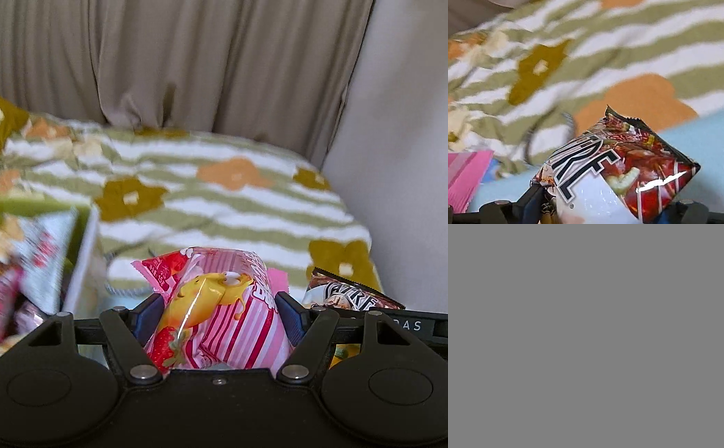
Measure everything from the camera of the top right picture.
The surface at 474,29 is how far from the camera?
Answer: 133.9 cm.
What's the depth of the surface at 707,176 in this frame?
Answer: 22.2 cm.
The surface at 716,82 is how far from the camera?
Answer: 46.9 cm.
Guess how far the surface at 465,52 is from the lens.
Answer: 110.6 cm.
